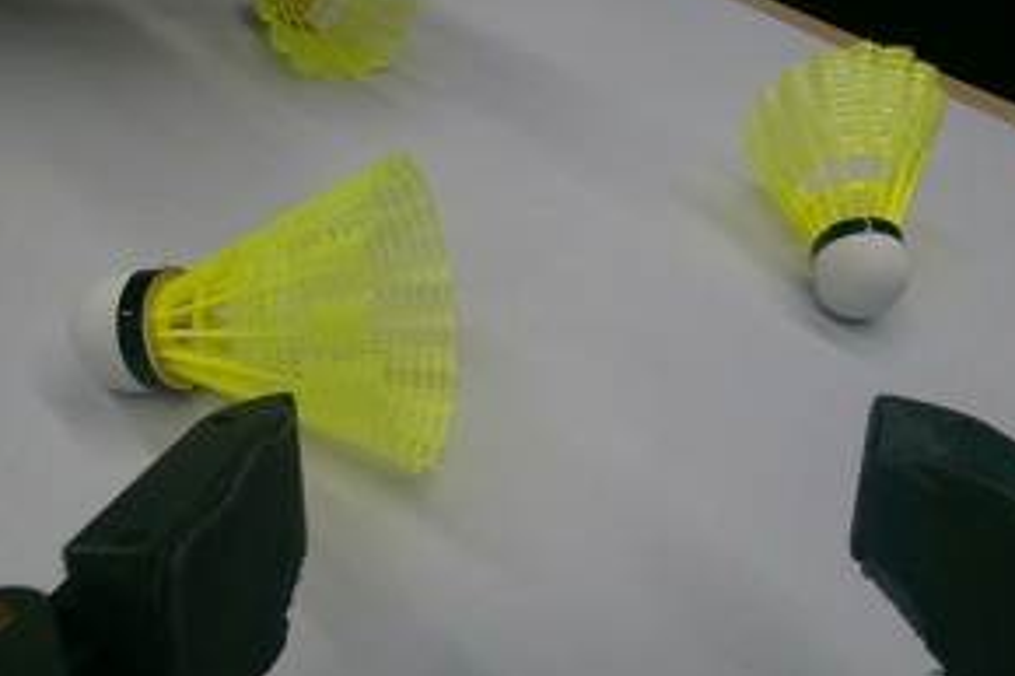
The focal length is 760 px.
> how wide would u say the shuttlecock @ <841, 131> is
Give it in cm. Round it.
5
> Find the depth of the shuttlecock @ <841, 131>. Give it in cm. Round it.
23
